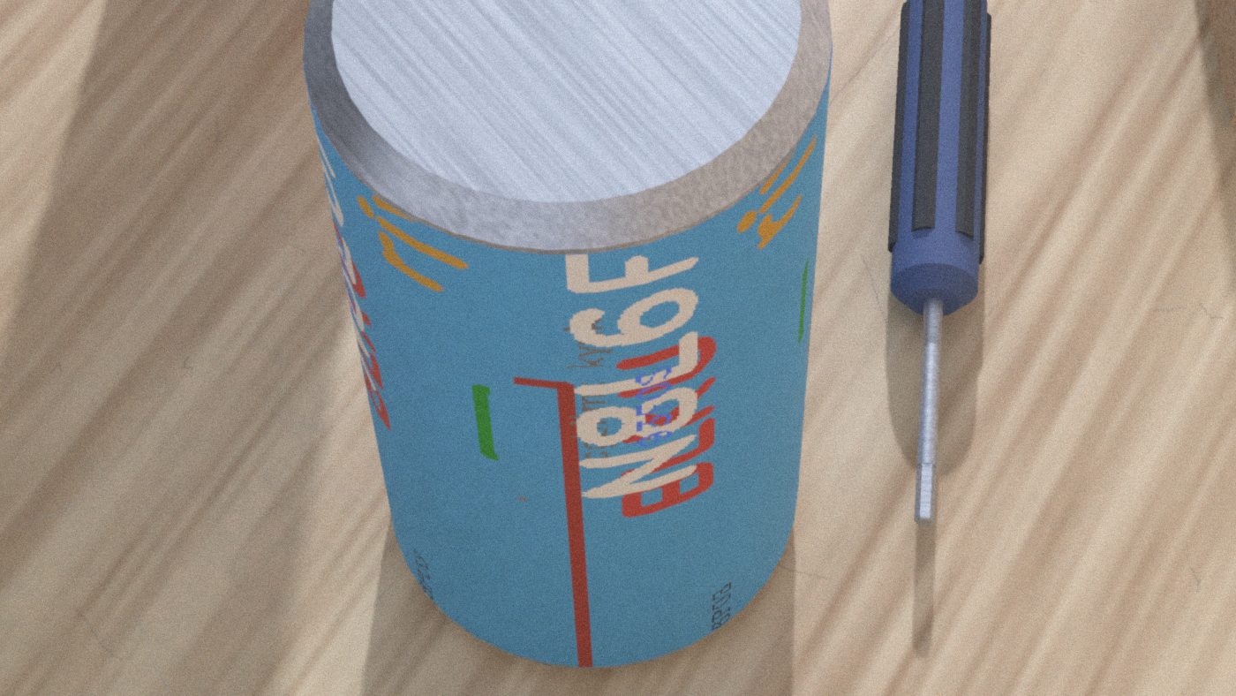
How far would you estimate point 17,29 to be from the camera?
1.556ft

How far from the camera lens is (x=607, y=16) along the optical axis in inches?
12.40

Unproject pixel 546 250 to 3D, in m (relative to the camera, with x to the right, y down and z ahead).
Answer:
(-0.008, -0.011, 0.301)

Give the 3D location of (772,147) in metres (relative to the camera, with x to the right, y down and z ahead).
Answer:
(0.018, -0.024, 0.307)

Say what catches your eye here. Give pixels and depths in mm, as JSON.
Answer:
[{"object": "screwdriver", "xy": [938, 188], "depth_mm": 432}]

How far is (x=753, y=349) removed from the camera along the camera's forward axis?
337 millimetres

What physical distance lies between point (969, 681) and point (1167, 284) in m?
0.084

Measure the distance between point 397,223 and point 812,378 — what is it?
0.136m

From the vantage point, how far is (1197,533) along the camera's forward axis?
0.412 m

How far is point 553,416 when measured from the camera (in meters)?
0.333

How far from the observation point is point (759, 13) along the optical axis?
0.315m

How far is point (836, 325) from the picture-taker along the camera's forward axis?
435mm

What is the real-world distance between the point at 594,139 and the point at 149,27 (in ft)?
0.629

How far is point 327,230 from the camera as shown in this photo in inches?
17.65

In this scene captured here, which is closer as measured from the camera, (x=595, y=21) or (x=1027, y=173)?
(x=595, y=21)

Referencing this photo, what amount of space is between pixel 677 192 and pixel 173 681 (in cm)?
14.5

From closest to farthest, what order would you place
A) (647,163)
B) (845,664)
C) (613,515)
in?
(647,163) → (613,515) → (845,664)

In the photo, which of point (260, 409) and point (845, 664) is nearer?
point (845, 664)
